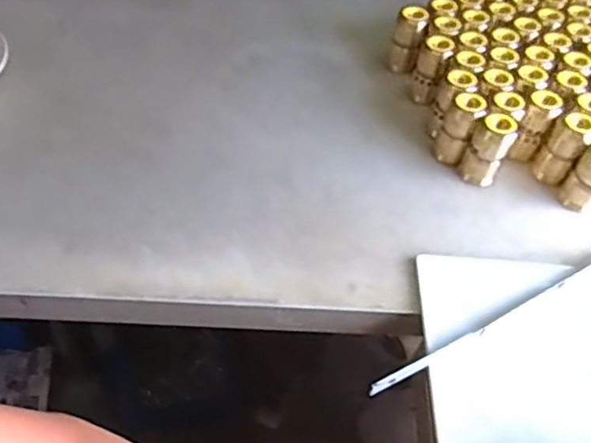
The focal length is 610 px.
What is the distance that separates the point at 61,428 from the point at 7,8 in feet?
2.463

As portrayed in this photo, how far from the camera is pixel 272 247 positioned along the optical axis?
63.3 cm

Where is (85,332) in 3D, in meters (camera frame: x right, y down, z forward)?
(-0.456, 0.239, 1.247)

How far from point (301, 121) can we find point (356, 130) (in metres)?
0.067

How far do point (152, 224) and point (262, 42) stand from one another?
353mm

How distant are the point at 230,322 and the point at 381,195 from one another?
225 millimetres

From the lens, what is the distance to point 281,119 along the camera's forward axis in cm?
76.2

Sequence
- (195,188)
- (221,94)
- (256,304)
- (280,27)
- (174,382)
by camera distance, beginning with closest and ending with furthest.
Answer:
1. (256,304)
2. (195,188)
3. (221,94)
4. (280,27)
5. (174,382)

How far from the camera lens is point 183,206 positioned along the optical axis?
64.7cm

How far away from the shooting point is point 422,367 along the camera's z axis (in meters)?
0.548

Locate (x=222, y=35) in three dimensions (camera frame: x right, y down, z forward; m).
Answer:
(-0.103, -0.247, 0.857)

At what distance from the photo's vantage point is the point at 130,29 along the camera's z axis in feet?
2.802

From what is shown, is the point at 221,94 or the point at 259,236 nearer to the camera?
the point at 259,236

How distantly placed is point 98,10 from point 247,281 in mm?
523

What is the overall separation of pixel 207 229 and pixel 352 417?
767 mm

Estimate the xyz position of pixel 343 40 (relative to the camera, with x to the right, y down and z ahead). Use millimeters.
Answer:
(59, -244, 896)

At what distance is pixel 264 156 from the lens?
0.709 metres

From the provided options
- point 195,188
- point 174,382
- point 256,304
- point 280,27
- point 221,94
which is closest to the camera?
point 256,304

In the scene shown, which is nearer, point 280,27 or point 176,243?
point 176,243

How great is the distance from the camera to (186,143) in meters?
0.703

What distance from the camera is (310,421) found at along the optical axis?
1273 millimetres

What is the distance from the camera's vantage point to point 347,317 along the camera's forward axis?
2.013 ft

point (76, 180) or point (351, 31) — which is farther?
point (351, 31)
